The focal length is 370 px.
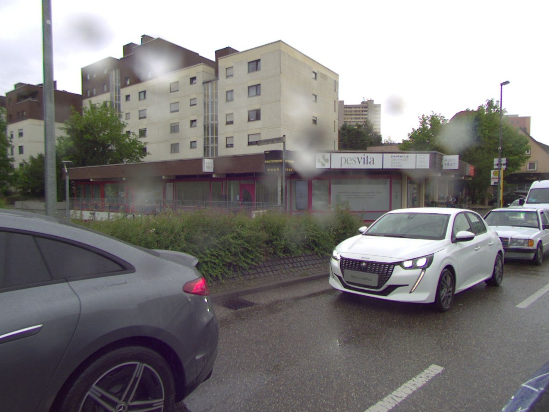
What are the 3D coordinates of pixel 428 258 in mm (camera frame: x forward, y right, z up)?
(5373, 2110, -701)

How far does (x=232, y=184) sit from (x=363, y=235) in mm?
20072

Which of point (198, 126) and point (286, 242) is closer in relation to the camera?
point (286, 242)

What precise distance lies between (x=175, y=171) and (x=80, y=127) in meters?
17.0

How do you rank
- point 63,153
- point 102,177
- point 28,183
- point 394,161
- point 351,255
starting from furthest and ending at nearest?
point 28,183 → point 63,153 → point 102,177 → point 394,161 → point 351,255

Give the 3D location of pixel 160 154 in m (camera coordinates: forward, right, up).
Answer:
(51.52, -16.28, 7.15)

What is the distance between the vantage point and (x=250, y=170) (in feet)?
74.2

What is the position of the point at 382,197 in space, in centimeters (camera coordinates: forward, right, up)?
(2289, 641, 51)

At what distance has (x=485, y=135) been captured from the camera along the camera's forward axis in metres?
39.3

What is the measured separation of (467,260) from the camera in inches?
233

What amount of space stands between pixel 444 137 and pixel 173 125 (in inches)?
1326

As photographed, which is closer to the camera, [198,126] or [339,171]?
[339,171]

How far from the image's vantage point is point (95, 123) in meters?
39.4

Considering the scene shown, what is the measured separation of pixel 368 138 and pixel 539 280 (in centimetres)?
7286

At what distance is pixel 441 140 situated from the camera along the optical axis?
4356cm

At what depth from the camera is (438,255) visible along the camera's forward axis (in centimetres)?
536

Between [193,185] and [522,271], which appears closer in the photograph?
[522,271]

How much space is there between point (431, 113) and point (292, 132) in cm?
1770

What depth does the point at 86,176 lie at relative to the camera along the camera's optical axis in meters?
32.9

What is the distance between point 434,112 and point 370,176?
29.1 m

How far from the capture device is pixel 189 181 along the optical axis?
90.1 feet

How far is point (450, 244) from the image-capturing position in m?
5.72

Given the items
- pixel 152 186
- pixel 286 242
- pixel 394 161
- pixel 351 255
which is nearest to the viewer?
pixel 351 255
